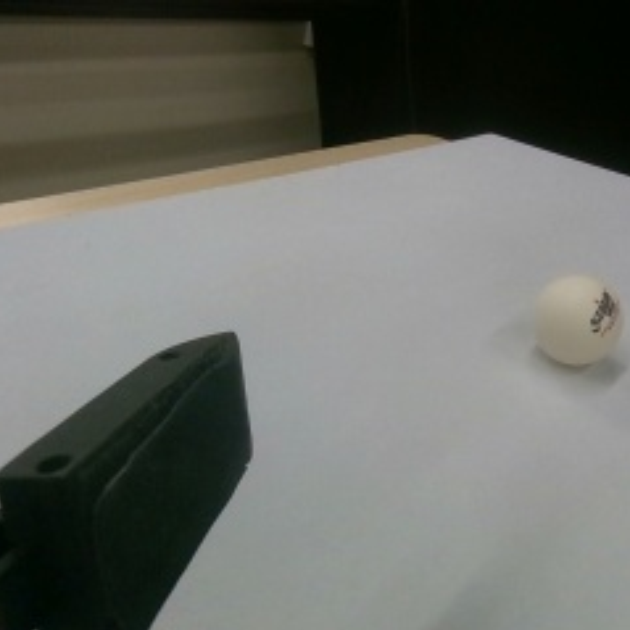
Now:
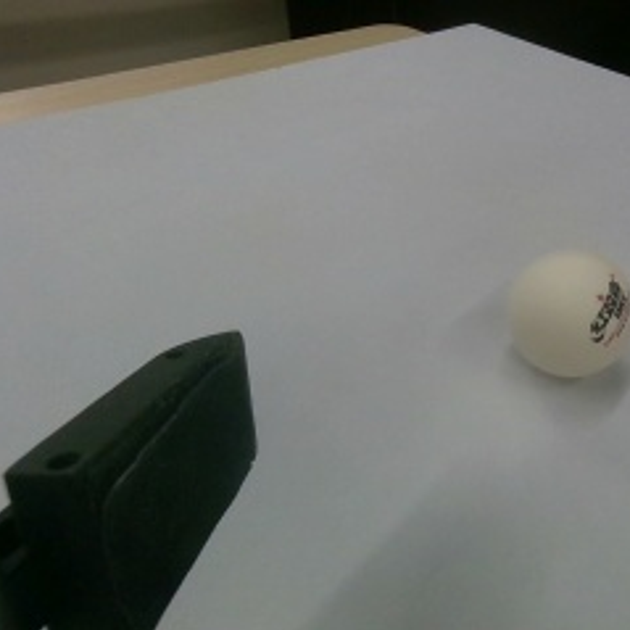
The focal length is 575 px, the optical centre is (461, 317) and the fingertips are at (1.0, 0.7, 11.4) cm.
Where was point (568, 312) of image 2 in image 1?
[573, 312]
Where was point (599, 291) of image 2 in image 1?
[595, 297]
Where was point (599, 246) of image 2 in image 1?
[596, 275]
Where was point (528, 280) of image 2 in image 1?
[541, 296]
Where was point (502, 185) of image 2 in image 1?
[518, 248]
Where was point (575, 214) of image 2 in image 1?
[577, 267]
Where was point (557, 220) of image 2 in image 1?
[562, 271]
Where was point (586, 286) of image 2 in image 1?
[585, 294]
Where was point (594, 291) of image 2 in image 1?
[591, 297]
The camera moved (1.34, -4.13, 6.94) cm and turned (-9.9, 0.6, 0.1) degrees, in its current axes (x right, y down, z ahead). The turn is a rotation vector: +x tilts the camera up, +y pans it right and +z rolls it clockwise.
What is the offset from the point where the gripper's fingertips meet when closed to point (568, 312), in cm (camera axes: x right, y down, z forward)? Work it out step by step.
Match in image 1: (573, 312)
Lens distortion: small
With the camera's turn undone = (573, 312) rotated by (9.9, -0.6, -0.1) degrees = (568, 211)
Shift in y = 211 - 312 = -101 px
Pixels from centre = 211 - 317 = -106 px
Depth = (focal length × move down - pixels from centre × move ahead) / shift = (575 × (-4.13) - (-106) × 6.94) / (-101) = (-2374.75 - (-735.64)) / (-101) = -1639.11 / (-101) = 16.2 cm
Right of the camera = (x - centre x) × depth / focal length = (568 - 461) × 16.2 / 575 = 3.0 cm
Down from the camera = (y - centre y) × depth / focal length = (312 - 317) × 16.2 / 575 = -0.1 cm
Offset = (right, down, depth) - fingertips = (3.0, -0.1, 16.2) - (1.0, 0.7, 11.4) = (2.0, -0.8, 4.8) cm
Between the fingers? no
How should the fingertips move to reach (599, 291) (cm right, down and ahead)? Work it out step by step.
Match in image 1: (595, 297)
Lens distortion: small
With the camera's turn undone = (595, 297) rotated by (9.9, -0.6, -0.1) degrees = (591, 196)
Shift in y = 196 - 291 = -95 px
Pixels from centre = 196 - 317 = -121 px
Depth = (focal length × move down - pixels from centre × move ahead) / shift = (575 × (-4.13) - (-121) × 6.94) / (-95) = (-2374.75 - (-839.74)) / (-95) = -1535.01 / (-95) = 16.2 cm
Right of the camera = (x - centre x) × depth / focal length = (599 - 461) × 16.2 / 575 = 3.9 cm
Down from the camera = (y - centre y) × depth / focal length = (291 - 317) × 16.2 / 575 = -0.7 cm
Offset = (right, down, depth) - fingertips = (3.9, -0.7, 16.2) - (1.0, 0.7, 11.4) = (2.9, -1.4, 4.8) cm
Between the fingers? no
